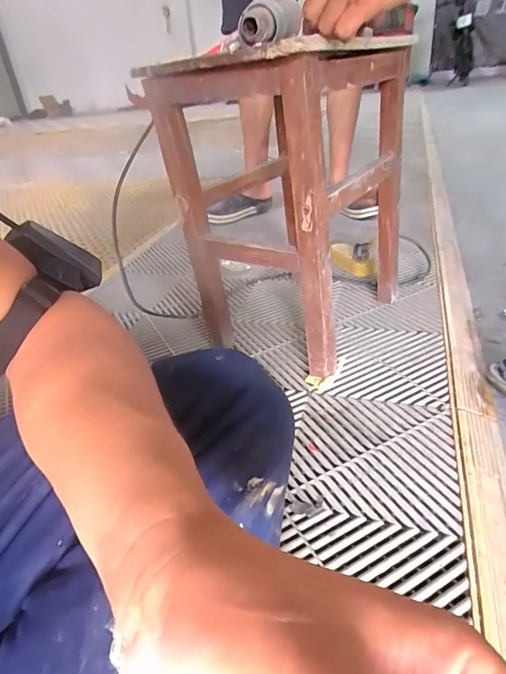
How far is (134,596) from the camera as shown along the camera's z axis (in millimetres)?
132

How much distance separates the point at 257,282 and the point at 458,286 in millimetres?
442

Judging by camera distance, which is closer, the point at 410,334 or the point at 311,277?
the point at 311,277

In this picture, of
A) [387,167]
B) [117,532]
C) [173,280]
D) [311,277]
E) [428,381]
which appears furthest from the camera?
[173,280]

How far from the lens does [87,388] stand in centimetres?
22.7

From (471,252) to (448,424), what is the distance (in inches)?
32.32

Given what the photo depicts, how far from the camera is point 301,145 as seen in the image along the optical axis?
0.474 metres

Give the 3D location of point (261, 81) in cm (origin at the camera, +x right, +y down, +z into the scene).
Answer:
(1.0, -28.6, 48.5)

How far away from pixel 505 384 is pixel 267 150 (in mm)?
1174

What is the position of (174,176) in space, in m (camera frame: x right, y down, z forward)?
(-0.116, -0.238, 0.639)

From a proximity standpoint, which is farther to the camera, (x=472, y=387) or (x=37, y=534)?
(x=472, y=387)

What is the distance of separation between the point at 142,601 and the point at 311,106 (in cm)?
46.9

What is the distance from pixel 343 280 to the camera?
104.5 cm

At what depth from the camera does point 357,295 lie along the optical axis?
92.4 centimetres

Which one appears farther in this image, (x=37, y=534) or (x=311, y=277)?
(x=311, y=277)

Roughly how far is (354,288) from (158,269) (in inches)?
20.82

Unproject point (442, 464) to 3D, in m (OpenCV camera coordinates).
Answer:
(0.230, 0.154, 0.525)

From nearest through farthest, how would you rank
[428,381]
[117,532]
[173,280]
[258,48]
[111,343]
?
[117,532] < [111,343] < [258,48] < [428,381] < [173,280]

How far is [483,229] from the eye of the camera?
1.228 metres

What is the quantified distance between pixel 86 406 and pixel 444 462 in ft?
1.502

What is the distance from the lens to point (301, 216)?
0.542m

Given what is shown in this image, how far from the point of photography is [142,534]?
14.1 cm

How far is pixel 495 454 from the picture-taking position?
0.543 m
